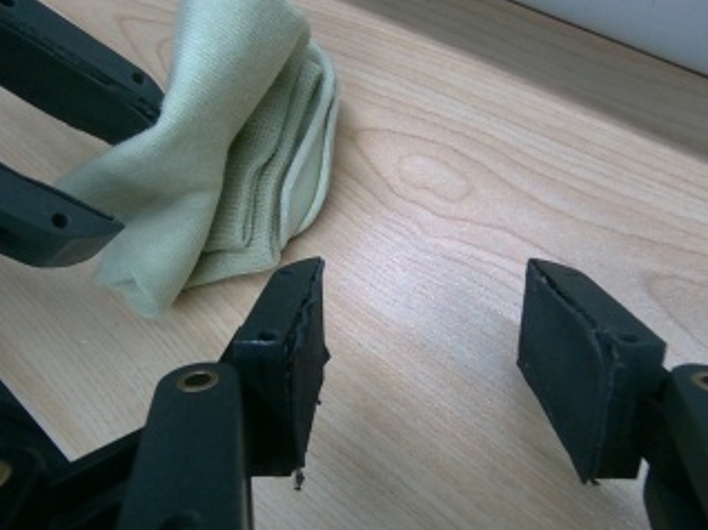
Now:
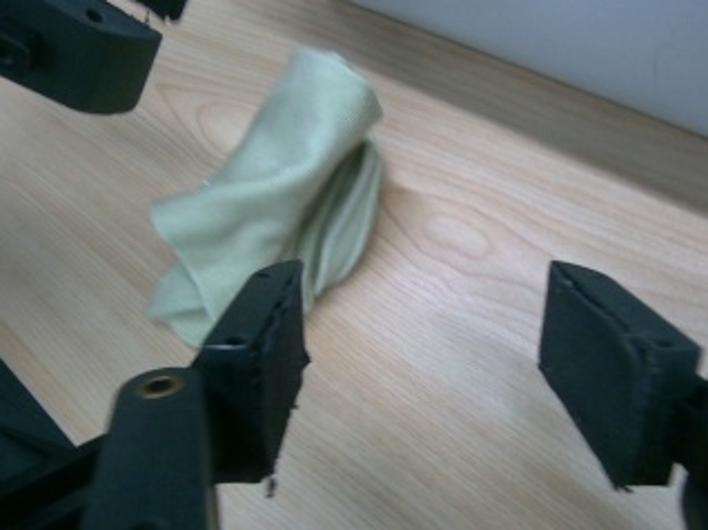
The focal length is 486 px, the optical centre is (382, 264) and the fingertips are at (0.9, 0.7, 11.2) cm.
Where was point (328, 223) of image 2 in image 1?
[287, 166]
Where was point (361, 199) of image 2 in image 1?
[320, 136]
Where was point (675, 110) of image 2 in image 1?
[673, 42]
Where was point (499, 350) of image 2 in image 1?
[476, 297]
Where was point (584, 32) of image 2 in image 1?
out of view
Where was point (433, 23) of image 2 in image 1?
out of view
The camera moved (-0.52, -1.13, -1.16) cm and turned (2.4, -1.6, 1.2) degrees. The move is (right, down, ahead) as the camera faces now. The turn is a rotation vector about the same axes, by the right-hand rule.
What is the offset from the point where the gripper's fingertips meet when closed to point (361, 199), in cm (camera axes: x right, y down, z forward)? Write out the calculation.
Same point in image 1: (320, 136)
Lens distortion: small
Corrected for the turn = (320, 136) rotated by (-2.4, 1.6, -1.2) degrees = (332, 159)
Parallax in y = 159 - 199 = -40 px
Pixels from centre = 159 - 264 = -105 px
Depth = (focal length · move down - pixels from centre · move ahead) / parallax = (486 · (-1.13) - (-105) · (-1.16)) / (-40) = (-549.18 - 121.8) / (-40) = -670.98 / (-40) = 16.8 cm
Right of the camera = (x - centre x) · depth / focal length = (361 - 382) · 16.8 / 486 = -0.7 cm
Down from the camera = (y - centre y) · depth / focal length = (199 - 264) · 16.8 / 486 = -2.2 cm
From the fingertips = (right, down, depth) - fingertips = (-0.7, -2.2, 16.8) - (0.9, 0.7, 11.2) = (-1.6, -2.9, 5.6) cm
Would closing now pinch that exact spot? no
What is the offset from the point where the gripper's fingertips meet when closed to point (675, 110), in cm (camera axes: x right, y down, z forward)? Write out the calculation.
Same point in image 1: (673, 42)
Lens distortion: small
Corrected for the turn = (673, 42) rotated by (-2.4, 1.6, -1.2) degrees = (682, 57)
Parallax in y = 57 - 110 = -53 px
Pixels from centre = 57 - 264 = -207 px
Depth = (focal length · move down - pixels from centre · move ahead) / parallax = (486 · (-1.13) - (-207) · (-1.16)) / (-53) = (-549.18 - 240.12) / (-53) = -789.3 / (-53) = 14.9 cm
Right of the camera = (x - centre x) · depth / focal length = (675 - 382) · 14.9 / 486 = 9.0 cm
Down from the camera = (y - centre y) · depth / focal length = (110 - 264) · 14.9 / 486 = -4.7 cm
From the fingertips = (right, down, depth) - fingertips = (9.0, -4.7, 14.9) - (0.9, 0.7, 11.2) = (8.1, -5.4, 3.7) cm
Would closing now pinch that exact spot? no
